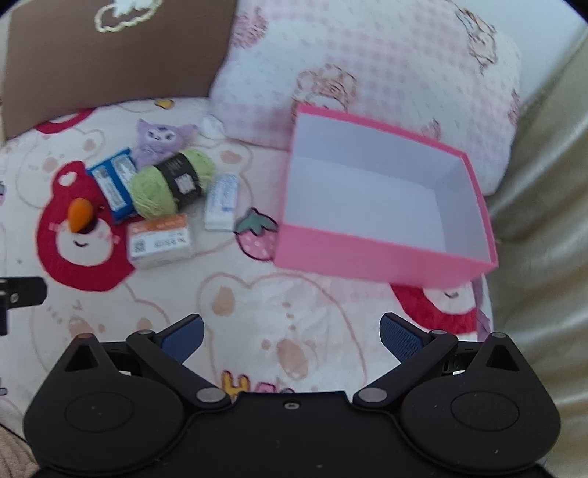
what depth is the checked pillow at x=367, y=66 at
Use millimetres.
=> 360
what depth is the spot at pixel x=304, y=359 at
Use millimetres.
=> 308
what depth is the pink box at x=382, y=257 at
Use millimetres.
=> 294
what depth is the spot at pixel x=392, y=207 at
Use millimetres.
=> 425
what depth is the spot at pixel x=111, y=122 at
Use millimetres.
=> 406
what depth is the spot at pixel x=137, y=56 at
Use millimetres.
=> 342
Which is closest to the camera between the spot at pixel x=349, y=117 and the spot at pixel x=436, y=355?
=> spot at pixel x=436, y=355
